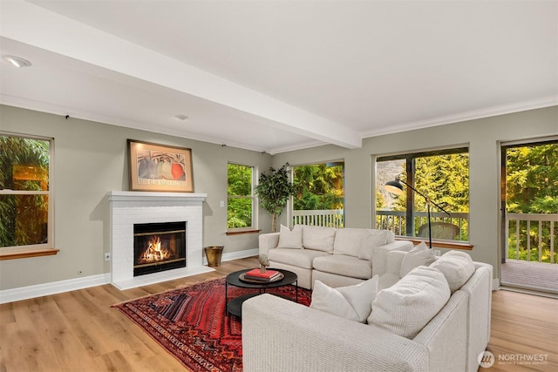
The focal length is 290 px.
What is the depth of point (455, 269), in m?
1.856
